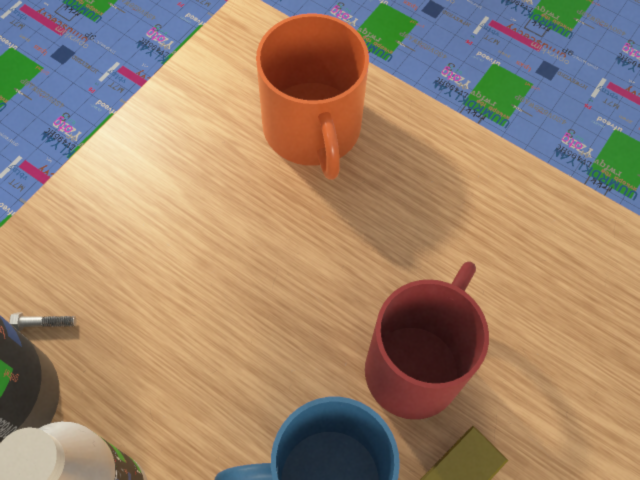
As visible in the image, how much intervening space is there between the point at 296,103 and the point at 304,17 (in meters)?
0.080

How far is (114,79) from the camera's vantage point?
1.505 meters

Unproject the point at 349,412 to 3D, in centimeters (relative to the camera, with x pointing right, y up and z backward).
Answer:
(1.8, -10.5, -44.5)

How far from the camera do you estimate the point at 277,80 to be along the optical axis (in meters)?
0.615

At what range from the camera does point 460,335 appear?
0.504 meters

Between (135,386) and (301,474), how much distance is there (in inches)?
5.34

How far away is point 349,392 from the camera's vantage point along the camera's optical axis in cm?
52.8

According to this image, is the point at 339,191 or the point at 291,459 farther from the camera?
the point at 339,191

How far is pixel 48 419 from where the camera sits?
51.0 centimetres

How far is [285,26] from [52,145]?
1.005 meters

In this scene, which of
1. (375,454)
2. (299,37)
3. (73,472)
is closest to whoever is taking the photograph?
(73,472)

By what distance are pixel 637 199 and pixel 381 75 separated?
94.5 centimetres

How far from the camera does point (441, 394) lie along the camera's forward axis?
1.483ft

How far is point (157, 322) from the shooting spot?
1.798 feet

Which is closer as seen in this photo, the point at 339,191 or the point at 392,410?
the point at 392,410

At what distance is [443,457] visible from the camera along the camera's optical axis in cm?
48.4

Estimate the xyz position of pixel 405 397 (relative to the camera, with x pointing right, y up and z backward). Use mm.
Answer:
(55, -102, -470)

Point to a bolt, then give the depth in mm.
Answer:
(40, 321), 536 mm
